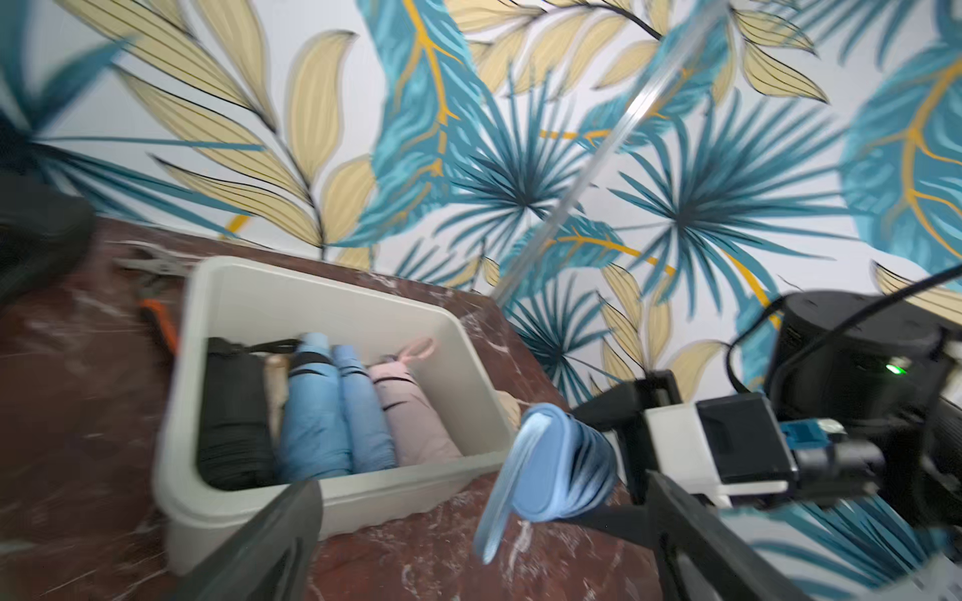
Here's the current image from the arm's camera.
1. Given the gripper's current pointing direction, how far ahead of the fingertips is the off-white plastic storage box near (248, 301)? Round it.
about 9 inches
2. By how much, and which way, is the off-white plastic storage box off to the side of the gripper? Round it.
9 inches left
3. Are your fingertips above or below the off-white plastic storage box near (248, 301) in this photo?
below
